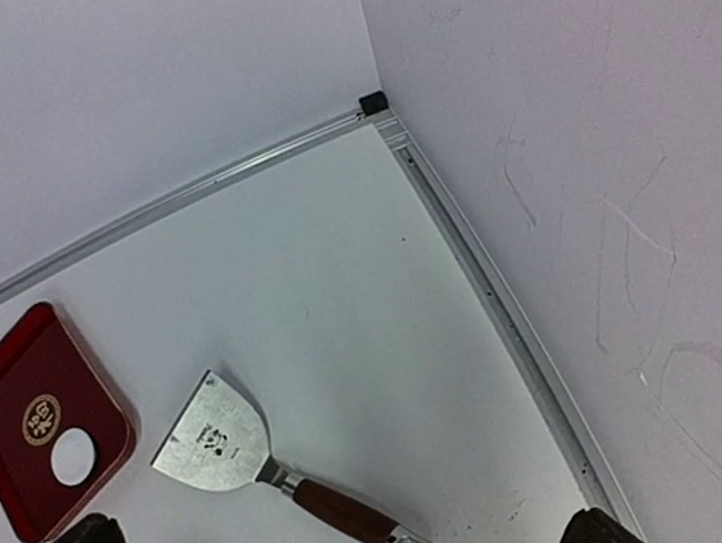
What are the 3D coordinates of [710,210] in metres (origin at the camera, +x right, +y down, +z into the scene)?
(0.124, -0.022, 0.159)

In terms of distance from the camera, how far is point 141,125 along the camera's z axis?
0.520 metres

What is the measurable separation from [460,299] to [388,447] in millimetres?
133

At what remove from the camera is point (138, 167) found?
1.830 ft

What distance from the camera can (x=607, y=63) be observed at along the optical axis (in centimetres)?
18.2

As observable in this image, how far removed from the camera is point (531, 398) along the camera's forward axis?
371mm

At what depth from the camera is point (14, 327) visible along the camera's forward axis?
1.641 ft

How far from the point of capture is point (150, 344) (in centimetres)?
47.1

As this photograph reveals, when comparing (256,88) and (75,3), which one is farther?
(256,88)

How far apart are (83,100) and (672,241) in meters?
0.521

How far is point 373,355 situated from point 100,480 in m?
0.260

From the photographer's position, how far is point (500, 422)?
0.367m

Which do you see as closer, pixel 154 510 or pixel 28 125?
pixel 154 510

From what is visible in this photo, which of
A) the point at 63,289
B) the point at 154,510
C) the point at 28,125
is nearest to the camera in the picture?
the point at 154,510

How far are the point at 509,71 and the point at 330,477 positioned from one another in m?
0.300

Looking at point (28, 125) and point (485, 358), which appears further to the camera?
point (28, 125)

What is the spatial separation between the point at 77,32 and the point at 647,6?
0.472 m

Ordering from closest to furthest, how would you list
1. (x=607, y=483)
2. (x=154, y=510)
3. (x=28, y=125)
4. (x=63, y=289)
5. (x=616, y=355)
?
(x=616, y=355), (x=607, y=483), (x=154, y=510), (x=28, y=125), (x=63, y=289)

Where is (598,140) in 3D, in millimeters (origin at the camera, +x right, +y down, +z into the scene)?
(106, -59, 215)

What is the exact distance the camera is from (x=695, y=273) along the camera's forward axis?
0.181 m

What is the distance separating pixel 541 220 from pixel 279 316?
0.243 meters

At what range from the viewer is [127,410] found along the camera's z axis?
0.438 m

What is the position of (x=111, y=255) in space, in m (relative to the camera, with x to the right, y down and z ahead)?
(-0.280, -0.019, 0.549)
